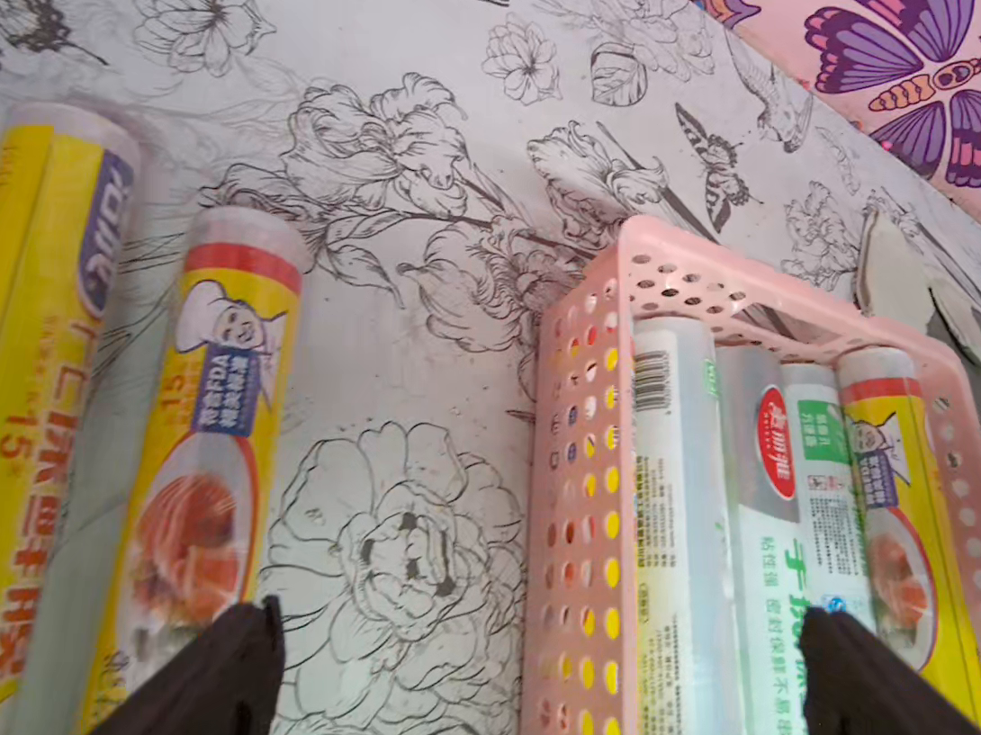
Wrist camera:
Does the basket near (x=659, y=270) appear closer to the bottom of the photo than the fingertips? no
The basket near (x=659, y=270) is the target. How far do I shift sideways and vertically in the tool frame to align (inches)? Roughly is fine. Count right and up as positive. 2, -1
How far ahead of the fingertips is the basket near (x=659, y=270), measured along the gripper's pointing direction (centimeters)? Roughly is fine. 19
